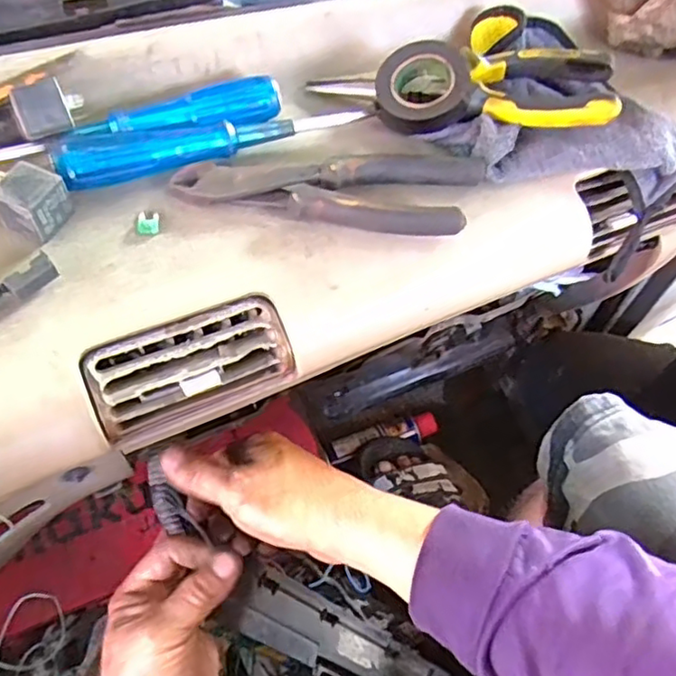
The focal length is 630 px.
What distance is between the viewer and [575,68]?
1.354 ft

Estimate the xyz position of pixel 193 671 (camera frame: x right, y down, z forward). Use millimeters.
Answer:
(-87, 202, 382)

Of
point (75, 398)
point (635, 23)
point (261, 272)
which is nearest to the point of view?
point (75, 398)

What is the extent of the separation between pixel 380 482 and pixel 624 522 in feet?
1.592

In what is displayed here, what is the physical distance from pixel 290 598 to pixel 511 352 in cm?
60.2

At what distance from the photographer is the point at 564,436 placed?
42.4cm

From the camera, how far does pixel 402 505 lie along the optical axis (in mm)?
371

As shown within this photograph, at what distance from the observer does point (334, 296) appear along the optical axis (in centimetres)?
35.8

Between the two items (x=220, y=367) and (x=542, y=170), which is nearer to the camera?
(x=220, y=367)

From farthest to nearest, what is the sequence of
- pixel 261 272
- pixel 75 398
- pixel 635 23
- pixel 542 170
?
pixel 635 23, pixel 542 170, pixel 261 272, pixel 75 398

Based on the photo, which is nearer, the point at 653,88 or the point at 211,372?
the point at 211,372

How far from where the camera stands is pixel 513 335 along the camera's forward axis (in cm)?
76.8

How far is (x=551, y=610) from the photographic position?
31.3cm

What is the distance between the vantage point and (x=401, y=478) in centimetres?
83.2

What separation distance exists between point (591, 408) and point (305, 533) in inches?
8.21

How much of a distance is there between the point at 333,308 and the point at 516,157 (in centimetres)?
15.7

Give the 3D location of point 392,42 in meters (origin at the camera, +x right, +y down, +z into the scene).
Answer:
(0.038, -0.204, 0.434)

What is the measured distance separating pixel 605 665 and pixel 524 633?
0.124 feet

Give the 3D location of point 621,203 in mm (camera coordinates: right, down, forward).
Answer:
(191, -91, 425)

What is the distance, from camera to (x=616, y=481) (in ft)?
1.254

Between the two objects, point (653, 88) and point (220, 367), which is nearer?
point (220, 367)

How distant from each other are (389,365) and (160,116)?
0.417 m

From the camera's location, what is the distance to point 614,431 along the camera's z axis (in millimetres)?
407
